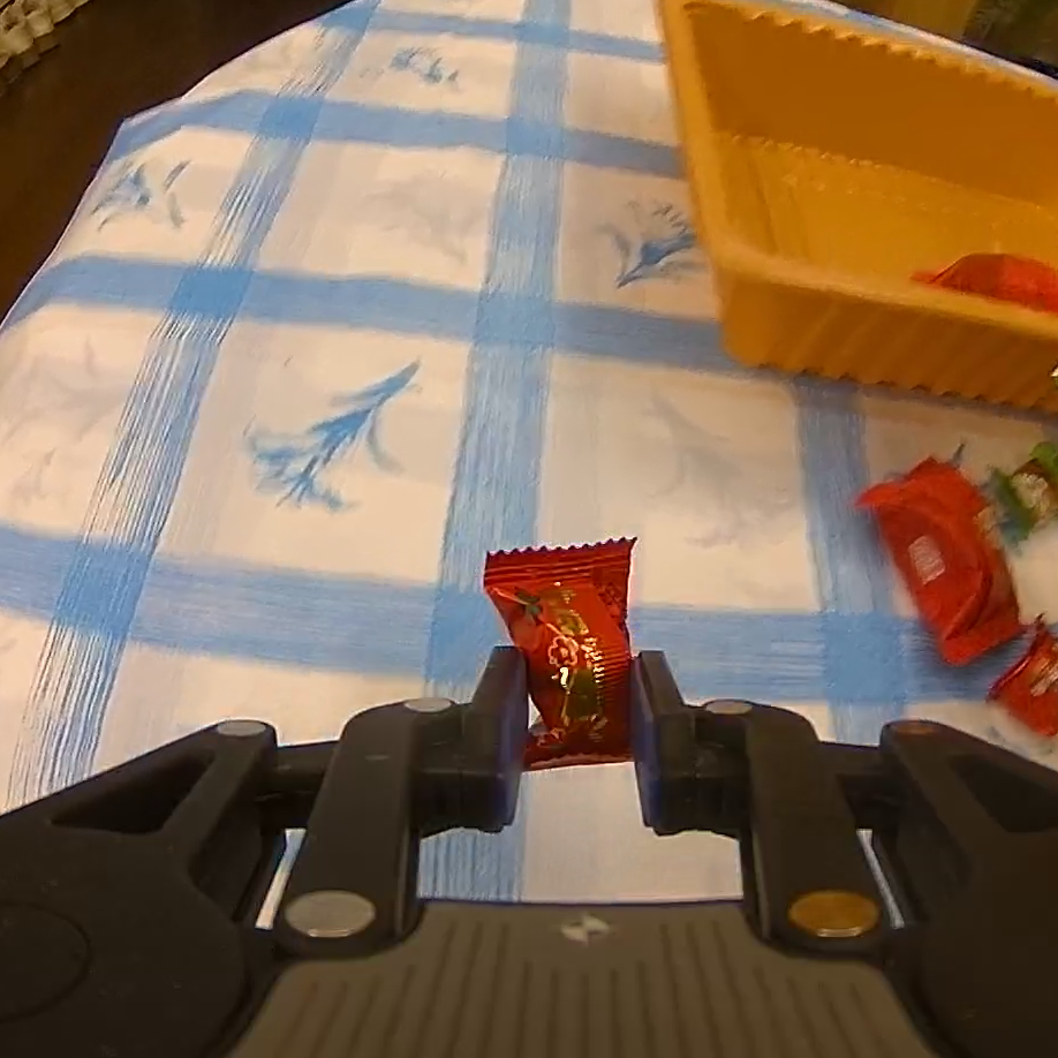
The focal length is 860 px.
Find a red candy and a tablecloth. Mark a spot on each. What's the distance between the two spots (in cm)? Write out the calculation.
Red candy: pixel (566, 652), depth ≈ 15.4 cm
Tablecloth: pixel (330, 330), depth ≈ 28.9 cm
Difference in the image plane ≈ 11.7 cm
Depth difference = 28.9 - 15.4 = 13.5 cm
Distance = sqrt(difference in the image plane^2 + depth difference^2) = sqrt(11.7^2 + 13.5^2) = 17.9 cm
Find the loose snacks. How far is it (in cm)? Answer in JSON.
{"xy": [952, 560], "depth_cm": 25.0}
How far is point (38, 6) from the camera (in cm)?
166.7
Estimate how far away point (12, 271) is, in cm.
127.7
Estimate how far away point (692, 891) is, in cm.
19.9
